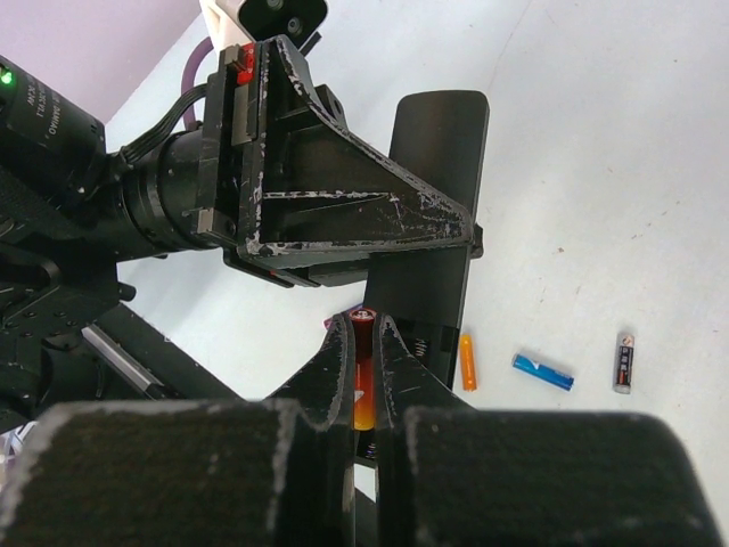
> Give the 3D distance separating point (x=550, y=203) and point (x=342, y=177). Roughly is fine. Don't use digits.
Eleven inches.
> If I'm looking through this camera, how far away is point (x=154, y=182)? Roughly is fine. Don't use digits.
Eight inches.
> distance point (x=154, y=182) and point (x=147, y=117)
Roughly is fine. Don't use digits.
Eighteen inches.
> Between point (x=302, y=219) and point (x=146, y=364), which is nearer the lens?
Point (x=302, y=219).
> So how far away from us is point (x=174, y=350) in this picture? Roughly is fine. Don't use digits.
Seventeen inches.
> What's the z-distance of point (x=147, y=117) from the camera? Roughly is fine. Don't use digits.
Twenty-three inches.
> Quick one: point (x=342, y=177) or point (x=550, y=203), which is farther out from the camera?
Point (x=550, y=203).
